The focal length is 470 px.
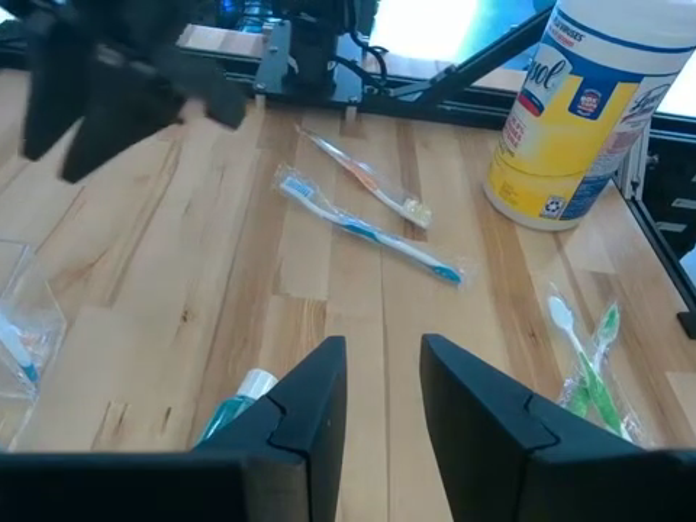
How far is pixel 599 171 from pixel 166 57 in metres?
0.36

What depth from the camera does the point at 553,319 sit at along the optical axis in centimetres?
38.5

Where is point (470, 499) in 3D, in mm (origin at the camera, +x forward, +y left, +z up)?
(77, -20, -39)

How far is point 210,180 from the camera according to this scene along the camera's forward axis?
0.45 metres

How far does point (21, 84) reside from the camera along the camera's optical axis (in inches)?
20.63

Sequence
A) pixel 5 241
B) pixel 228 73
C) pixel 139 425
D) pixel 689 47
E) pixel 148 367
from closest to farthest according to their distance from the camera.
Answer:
pixel 139 425 < pixel 148 367 < pixel 689 47 < pixel 5 241 < pixel 228 73

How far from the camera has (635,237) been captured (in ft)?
1.56

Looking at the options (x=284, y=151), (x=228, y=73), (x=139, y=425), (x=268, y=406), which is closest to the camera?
(x=268, y=406)

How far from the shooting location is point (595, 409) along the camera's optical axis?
324mm

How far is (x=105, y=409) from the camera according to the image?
287 mm

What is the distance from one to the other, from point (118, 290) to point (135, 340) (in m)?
0.05

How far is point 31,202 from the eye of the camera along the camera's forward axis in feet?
1.31

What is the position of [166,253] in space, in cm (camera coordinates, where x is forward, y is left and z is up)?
(38.1, 14.8, 0.6)

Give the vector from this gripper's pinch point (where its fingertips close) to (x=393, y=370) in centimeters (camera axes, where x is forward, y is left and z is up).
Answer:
(22.3, -2.3, -5.7)

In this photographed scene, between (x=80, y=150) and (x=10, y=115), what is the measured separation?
0.30m

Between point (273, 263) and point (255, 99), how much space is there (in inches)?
10.42

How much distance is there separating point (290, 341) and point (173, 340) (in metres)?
0.08

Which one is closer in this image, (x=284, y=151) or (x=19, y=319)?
(x=19, y=319)

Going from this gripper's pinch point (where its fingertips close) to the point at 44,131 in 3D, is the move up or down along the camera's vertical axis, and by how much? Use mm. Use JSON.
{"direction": "up", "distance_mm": 102}

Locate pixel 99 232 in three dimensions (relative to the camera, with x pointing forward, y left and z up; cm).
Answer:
(38.6, 20.6, 2.3)

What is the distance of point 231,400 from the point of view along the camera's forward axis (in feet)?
0.93

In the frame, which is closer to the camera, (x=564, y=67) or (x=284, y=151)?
(x=564, y=67)

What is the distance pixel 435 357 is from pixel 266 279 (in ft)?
0.97

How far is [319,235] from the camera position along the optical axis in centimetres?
41.7

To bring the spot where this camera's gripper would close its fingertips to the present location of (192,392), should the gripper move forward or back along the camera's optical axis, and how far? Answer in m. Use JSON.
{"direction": "forward", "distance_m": 0.193}

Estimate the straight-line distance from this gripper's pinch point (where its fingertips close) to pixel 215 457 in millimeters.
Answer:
77

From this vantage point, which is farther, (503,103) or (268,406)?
(503,103)
